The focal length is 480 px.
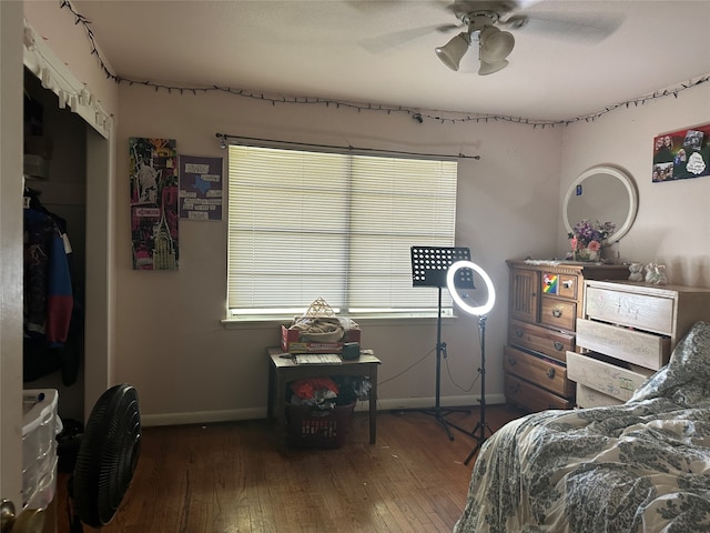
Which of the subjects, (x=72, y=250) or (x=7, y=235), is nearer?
(x=7, y=235)

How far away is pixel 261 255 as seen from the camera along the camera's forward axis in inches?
137

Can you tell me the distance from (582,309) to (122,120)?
3.29m

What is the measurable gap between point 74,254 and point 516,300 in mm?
3185

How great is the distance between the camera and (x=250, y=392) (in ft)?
11.5

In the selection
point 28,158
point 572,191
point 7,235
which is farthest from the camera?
point 572,191

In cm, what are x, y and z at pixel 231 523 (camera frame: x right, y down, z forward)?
(-58, 120, 226)

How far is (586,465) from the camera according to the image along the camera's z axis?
1605 mm

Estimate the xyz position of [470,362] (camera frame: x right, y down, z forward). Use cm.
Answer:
(95, 78, 393)

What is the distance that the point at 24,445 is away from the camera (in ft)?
5.34

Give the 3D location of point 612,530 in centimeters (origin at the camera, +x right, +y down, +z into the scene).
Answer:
(75, 77, 140)

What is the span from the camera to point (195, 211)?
10.9 feet

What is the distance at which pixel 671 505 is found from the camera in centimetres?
135

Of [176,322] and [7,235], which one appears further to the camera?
[176,322]

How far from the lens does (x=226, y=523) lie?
2.26m

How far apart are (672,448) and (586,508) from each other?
0.46 m

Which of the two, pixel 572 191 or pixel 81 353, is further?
pixel 572 191

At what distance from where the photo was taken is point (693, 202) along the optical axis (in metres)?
2.93

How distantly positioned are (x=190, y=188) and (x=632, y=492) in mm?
2959

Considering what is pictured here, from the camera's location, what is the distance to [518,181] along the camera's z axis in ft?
13.0

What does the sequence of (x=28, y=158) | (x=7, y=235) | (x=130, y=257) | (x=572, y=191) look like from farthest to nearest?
(x=572, y=191), (x=130, y=257), (x=28, y=158), (x=7, y=235)

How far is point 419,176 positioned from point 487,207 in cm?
63

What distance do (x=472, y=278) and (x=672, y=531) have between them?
225 centimetres
